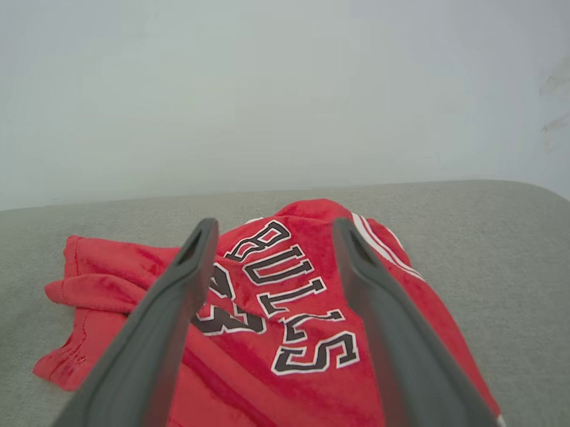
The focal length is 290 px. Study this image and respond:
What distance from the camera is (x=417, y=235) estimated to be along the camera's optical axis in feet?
1.10

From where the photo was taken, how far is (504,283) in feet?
0.88

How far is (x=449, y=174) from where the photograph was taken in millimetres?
601

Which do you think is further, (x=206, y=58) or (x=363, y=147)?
(x=363, y=147)

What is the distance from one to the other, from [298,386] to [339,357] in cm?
3.7

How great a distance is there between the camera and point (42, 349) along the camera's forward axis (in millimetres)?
249

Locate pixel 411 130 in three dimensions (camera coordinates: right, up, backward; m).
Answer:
(0.240, 0.159, -0.561)

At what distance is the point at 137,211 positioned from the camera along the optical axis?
451 millimetres

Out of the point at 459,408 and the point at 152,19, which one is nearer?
the point at 459,408

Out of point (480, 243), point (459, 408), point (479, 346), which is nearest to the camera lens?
point (459, 408)

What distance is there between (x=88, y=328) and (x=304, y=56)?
0.50m

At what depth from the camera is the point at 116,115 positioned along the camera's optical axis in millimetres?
574

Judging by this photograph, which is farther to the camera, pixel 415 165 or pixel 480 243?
pixel 415 165

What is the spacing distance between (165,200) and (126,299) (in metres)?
0.26

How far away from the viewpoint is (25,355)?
0.24 m

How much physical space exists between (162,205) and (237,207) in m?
0.13

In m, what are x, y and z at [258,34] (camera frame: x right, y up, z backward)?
(-0.045, 0.306, -0.487)

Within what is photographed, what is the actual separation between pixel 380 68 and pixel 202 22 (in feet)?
1.04

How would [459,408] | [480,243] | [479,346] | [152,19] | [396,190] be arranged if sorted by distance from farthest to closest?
[152,19] → [396,190] → [480,243] → [479,346] → [459,408]

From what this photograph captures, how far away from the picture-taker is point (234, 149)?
0.60 metres

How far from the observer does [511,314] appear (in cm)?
24.3

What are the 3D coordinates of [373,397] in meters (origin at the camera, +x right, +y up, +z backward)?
(0.059, -0.122, -0.193)

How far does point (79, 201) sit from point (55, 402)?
620 mm
